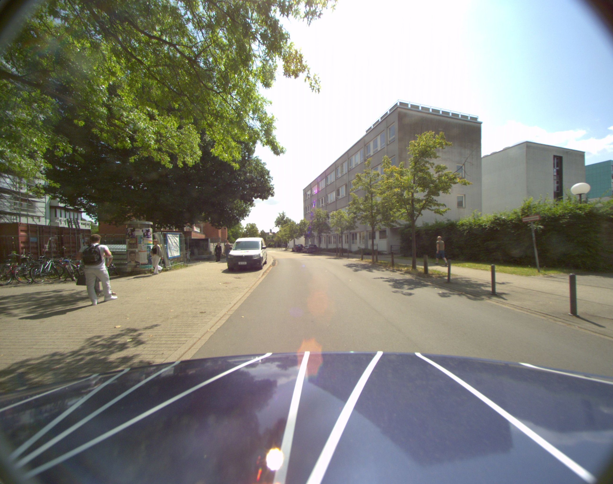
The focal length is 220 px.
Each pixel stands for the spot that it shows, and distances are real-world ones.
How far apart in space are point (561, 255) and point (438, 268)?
503 cm

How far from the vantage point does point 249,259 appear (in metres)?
10.9

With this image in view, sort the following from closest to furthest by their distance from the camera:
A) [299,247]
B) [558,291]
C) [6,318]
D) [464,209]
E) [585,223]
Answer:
[6,318] < [558,291] < [585,223] < [464,209] < [299,247]

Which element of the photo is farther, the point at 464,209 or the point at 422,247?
the point at 464,209

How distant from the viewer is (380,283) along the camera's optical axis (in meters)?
8.32

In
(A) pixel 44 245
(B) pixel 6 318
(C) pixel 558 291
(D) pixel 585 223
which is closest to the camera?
(B) pixel 6 318

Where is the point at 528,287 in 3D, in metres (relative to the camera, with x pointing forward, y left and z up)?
(7.09, -7.27, -1.41)

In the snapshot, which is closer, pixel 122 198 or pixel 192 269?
pixel 192 269

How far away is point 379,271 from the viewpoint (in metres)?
11.6

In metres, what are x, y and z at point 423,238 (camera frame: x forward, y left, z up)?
(18.78, -10.15, 0.50)

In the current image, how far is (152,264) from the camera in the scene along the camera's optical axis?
10.0 metres

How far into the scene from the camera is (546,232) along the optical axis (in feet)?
34.1

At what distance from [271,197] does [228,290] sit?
19.1 meters

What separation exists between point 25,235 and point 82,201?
11.6 m

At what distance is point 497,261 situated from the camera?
1297 cm

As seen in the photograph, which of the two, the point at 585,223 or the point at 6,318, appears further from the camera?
the point at 585,223

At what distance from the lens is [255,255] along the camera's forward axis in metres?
11.3

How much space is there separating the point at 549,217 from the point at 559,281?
13.3 ft

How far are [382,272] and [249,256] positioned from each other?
23.0 ft

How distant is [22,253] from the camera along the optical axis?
10327mm

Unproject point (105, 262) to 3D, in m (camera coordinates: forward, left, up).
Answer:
(5.33, 5.00, -0.44)

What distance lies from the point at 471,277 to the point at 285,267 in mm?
9857

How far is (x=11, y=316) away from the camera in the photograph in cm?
496
